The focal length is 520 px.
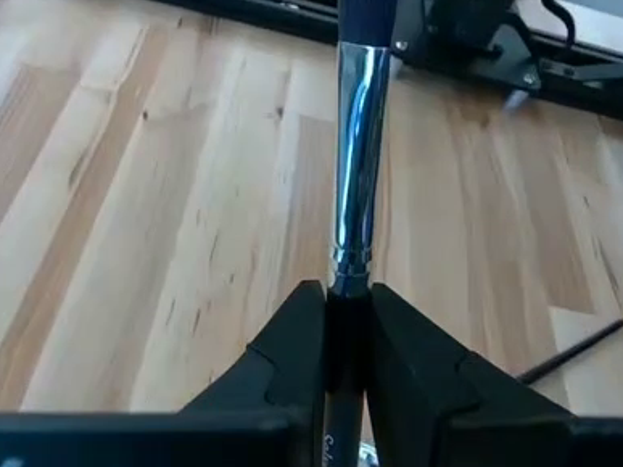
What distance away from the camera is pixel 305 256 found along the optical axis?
29.2cm

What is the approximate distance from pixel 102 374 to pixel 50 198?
102 millimetres

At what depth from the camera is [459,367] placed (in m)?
0.07

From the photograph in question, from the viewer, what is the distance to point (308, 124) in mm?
351

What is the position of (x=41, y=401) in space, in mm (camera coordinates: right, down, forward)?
(-115, 71, 219)

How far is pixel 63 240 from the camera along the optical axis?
10.33 inches

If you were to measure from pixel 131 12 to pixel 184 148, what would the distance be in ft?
0.44

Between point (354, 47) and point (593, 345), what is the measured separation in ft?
0.96

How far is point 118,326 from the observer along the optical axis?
24.5cm

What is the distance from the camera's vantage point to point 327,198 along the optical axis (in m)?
0.32

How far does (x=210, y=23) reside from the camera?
0.39 m

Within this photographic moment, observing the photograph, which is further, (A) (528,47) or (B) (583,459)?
(A) (528,47)

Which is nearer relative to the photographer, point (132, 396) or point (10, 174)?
point (132, 396)

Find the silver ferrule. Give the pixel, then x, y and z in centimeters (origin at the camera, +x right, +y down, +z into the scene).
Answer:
(358,160), at (0.7, -1.1, 8.0)

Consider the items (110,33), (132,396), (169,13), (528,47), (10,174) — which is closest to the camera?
(132,396)

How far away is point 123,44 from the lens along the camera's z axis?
35.2 centimetres

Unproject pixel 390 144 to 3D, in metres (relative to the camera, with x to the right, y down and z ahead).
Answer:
(0.054, -0.062, 0.359)

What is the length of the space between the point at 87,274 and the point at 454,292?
0.653ft
